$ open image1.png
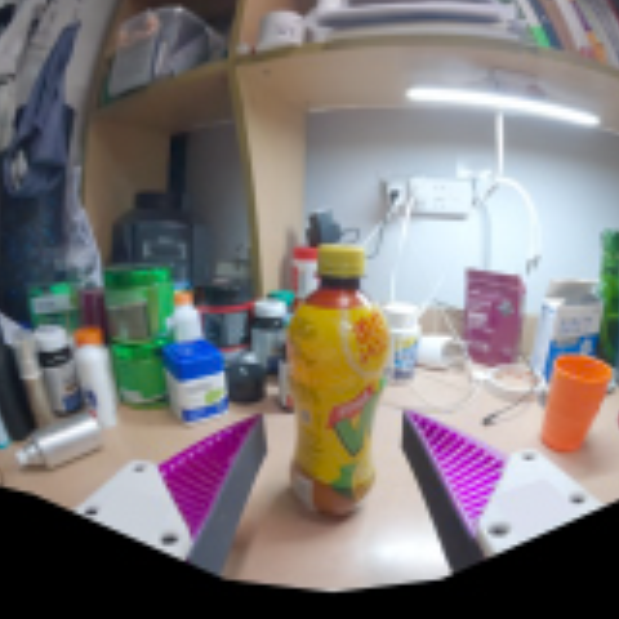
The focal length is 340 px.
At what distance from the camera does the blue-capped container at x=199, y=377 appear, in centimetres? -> I'd say 35.2cm.
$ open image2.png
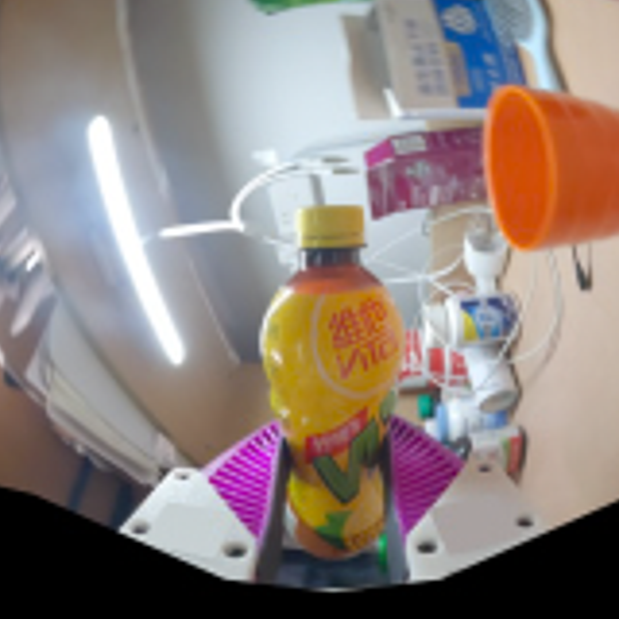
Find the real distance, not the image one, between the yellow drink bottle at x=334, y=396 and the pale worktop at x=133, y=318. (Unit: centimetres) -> It comes to 36.3cm.
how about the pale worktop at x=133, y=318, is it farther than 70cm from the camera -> No
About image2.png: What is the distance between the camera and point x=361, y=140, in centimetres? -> Point x=361, y=140 sits about 48.9cm away.
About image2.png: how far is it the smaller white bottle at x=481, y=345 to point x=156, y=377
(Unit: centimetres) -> I get 42.3cm.
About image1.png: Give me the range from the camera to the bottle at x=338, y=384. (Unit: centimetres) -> Maybe 19.3cm.
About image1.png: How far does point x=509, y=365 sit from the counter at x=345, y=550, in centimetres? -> Looks like 44.3cm.
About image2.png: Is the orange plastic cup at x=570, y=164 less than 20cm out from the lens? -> Yes
